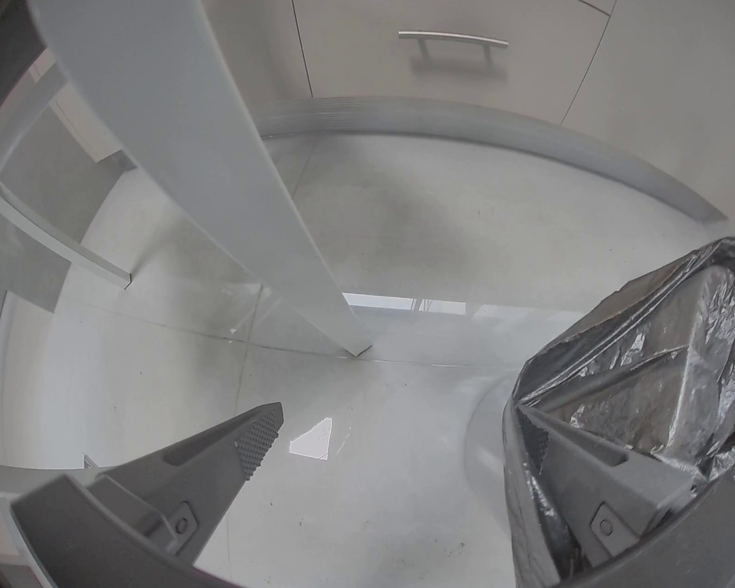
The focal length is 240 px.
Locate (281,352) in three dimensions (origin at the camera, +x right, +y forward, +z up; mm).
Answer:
(-112, 300, -75)

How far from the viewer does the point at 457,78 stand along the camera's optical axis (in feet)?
0.915

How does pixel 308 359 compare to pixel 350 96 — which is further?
pixel 350 96

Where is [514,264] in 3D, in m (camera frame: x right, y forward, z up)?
(0.220, 0.317, 0.045)

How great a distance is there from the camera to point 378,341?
294mm

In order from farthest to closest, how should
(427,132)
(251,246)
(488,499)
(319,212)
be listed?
(427,132) → (319,212) → (488,499) → (251,246)

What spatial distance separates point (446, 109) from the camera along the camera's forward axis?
0.364 metres

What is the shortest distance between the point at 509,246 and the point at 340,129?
428 millimetres

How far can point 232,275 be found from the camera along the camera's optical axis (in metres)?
0.351

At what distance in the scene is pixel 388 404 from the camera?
0.868 feet

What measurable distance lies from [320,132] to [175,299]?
1.486ft

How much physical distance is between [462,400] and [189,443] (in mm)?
275

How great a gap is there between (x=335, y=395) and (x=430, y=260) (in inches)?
8.72

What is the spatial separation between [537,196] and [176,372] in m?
0.684

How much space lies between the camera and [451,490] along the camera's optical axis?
217 mm

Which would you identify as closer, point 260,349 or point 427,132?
point 260,349

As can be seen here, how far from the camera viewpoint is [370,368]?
0.283m

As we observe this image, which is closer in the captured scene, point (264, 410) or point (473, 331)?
point (264, 410)

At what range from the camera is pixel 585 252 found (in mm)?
312

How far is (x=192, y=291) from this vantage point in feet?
1.143

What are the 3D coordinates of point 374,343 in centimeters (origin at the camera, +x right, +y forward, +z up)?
(0.8, 29.4, -6.1)

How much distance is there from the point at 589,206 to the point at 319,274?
0.555 meters

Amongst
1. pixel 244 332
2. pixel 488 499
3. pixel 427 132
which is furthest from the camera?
pixel 427 132
